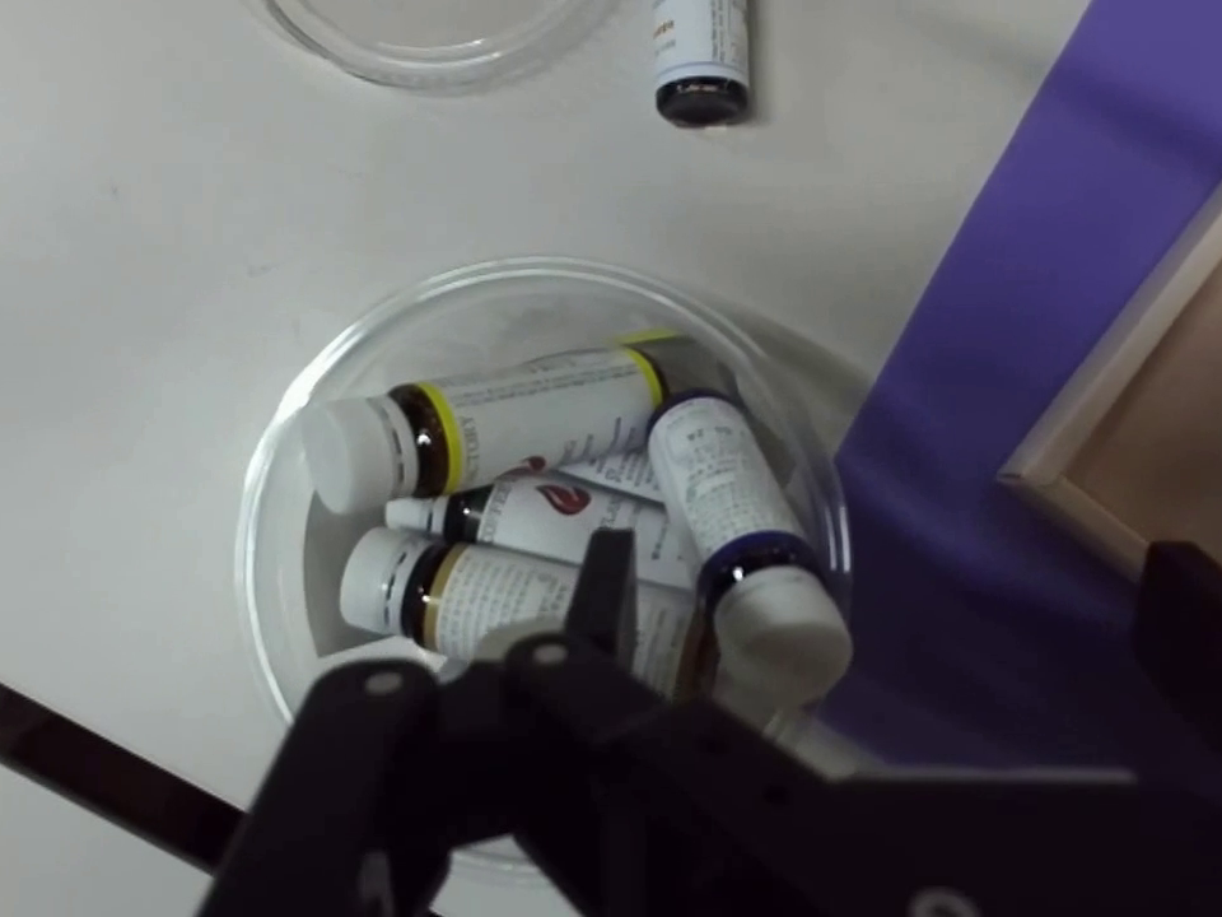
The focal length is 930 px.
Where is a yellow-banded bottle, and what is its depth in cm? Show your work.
Location: (545, 409)
Opposite edges: (306, 463), (661, 393)
Size in pixels = √((661 - 306)² + (463 - 393)²) = 362 px
Physical size ≈ 7.8 cm
Distance from the camera = focal length × physical size / size in pixels = 930 × 7.8 / 362 = 20.0 cm
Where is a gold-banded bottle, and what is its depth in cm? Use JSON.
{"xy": [493, 597], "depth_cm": 18.8}
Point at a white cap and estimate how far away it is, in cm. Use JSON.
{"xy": [786, 636], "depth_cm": 15.9}
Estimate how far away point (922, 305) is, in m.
0.25
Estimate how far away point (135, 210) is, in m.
0.25
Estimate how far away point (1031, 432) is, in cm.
24.5
